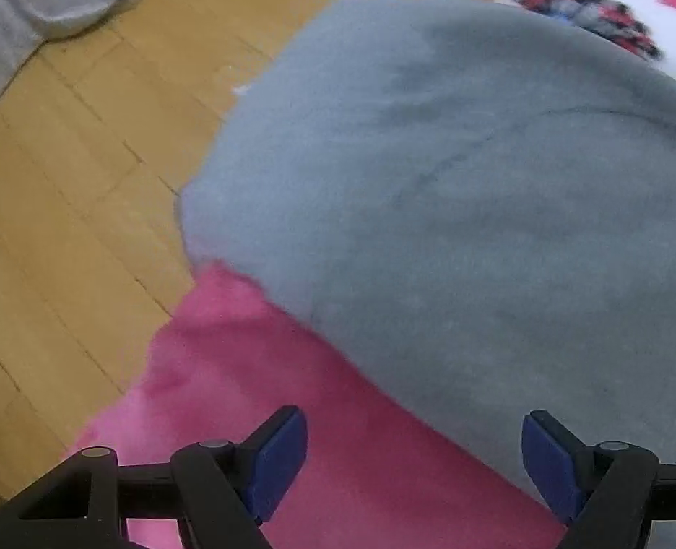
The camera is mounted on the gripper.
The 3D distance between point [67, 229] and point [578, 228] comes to 78.5cm.
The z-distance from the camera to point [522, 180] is 21.2cm.
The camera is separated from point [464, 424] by 20.0cm.
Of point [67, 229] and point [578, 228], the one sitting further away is point [67, 229].
